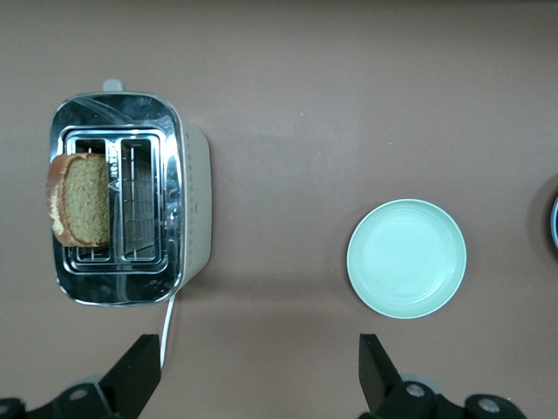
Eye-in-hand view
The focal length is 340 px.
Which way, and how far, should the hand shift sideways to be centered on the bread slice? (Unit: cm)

20.9 left

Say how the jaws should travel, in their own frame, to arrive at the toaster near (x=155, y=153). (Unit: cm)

13.4 left, 11.1 up, 22.9 forward

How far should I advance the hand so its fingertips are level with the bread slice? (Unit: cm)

20.5

